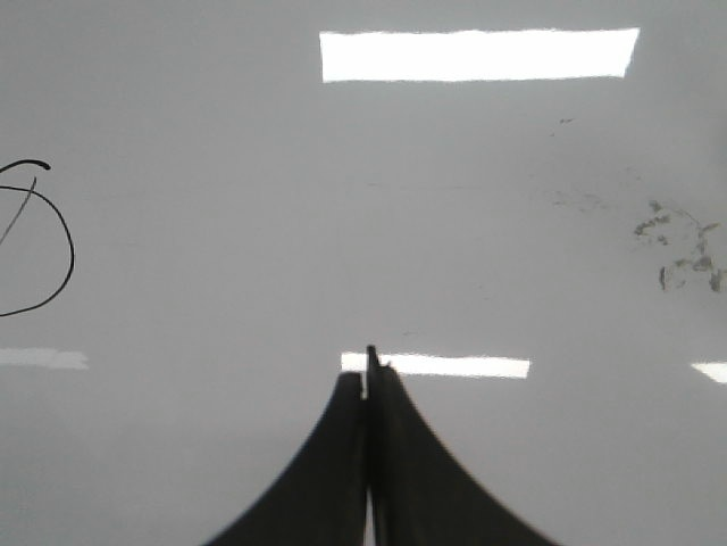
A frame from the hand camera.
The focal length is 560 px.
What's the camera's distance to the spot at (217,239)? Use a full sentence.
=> The camera sees the spot at (217,239) at a depth of 0.367 m.
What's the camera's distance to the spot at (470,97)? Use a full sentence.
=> The camera sees the spot at (470,97) at a depth of 0.379 m.
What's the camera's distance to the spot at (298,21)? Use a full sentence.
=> The camera sees the spot at (298,21) at a depth of 0.394 m.
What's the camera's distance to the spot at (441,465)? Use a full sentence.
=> The camera sees the spot at (441,465) at a depth of 0.078 m.
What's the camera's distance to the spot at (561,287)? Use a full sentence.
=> The camera sees the spot at (561,287) at a depth of 0.350 m.
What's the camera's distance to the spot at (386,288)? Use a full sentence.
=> The camera sees the spot at (386,288) at a depth of 0.355 m.
